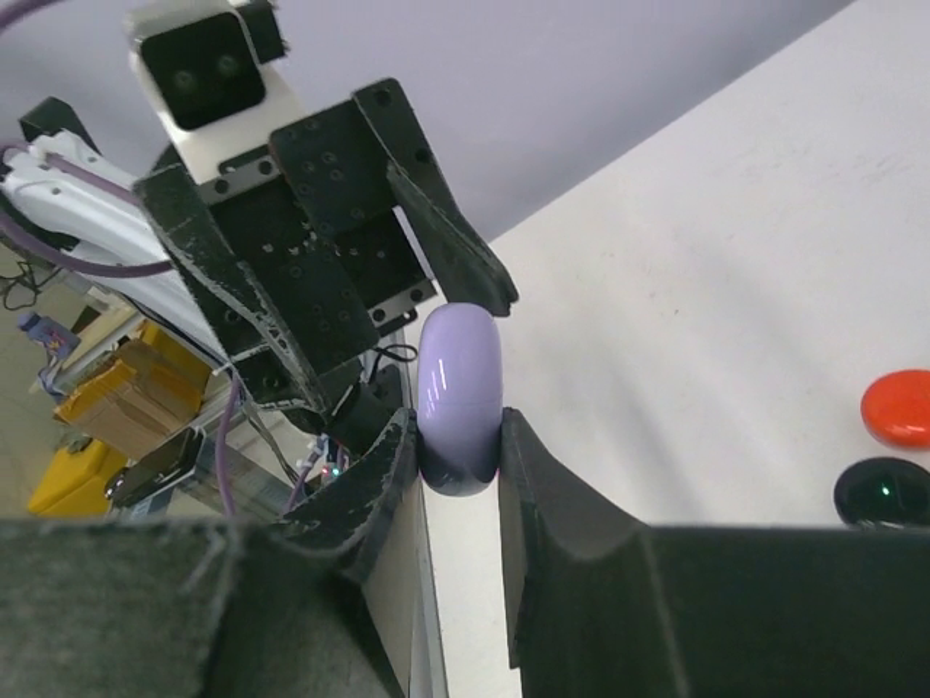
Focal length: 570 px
The lilac charging case @ (459, 374) has a width of 0.019 metres.
Measured from the camera, the lilac charging case @ (459, 374) is 0.127 metres away.
Lengthwise, the lilac charging case @ (459, 374) comes in at around 0.045 metres.
